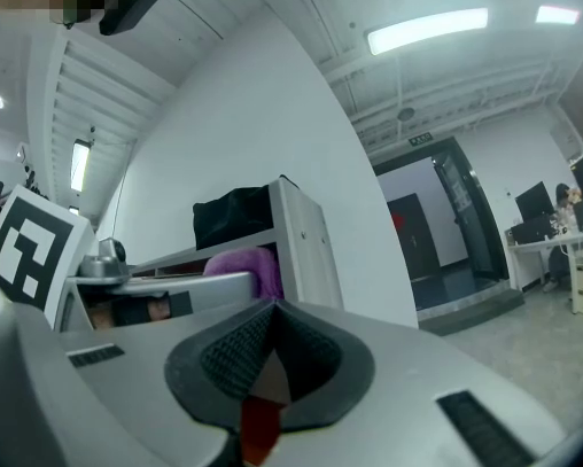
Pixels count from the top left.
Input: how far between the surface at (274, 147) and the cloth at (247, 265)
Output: 28.8 centimeters
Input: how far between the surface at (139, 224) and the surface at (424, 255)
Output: 385.7 centimeters
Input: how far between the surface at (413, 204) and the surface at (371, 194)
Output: 351.6 centimeters
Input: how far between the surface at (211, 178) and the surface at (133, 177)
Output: 126.8 centimeters
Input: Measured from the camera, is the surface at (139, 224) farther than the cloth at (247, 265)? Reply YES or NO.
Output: YES
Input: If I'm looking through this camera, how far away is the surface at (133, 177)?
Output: 103.8 centimeters
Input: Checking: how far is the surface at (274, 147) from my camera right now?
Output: 33.8 centimeters
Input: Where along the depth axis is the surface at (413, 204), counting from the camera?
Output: 293.2 centimeters
